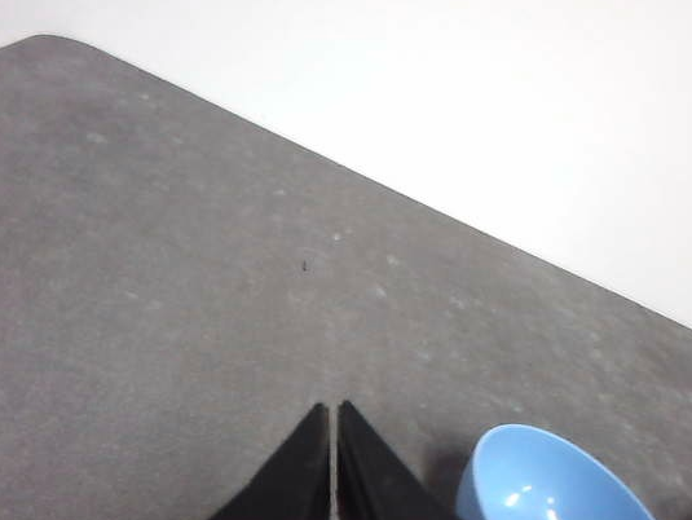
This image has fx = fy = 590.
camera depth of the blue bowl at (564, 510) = 15in
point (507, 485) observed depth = 14in
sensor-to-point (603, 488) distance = 14in
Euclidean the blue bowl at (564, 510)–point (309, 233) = 12in
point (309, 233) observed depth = 22in
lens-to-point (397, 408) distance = 16in
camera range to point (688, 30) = 26in
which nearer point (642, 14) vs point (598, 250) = Point (642, 14)
